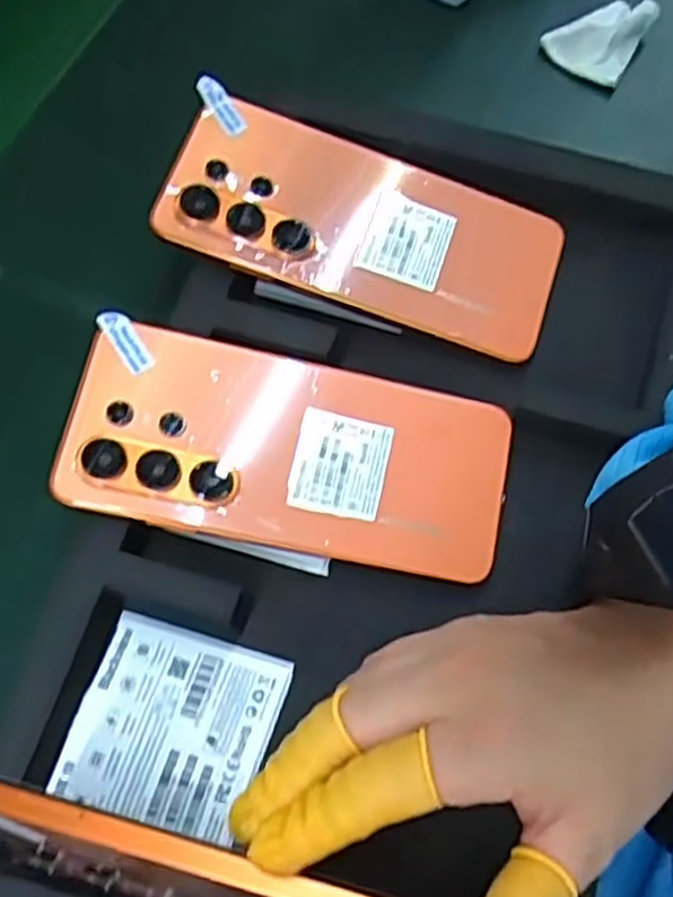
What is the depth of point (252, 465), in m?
0.320
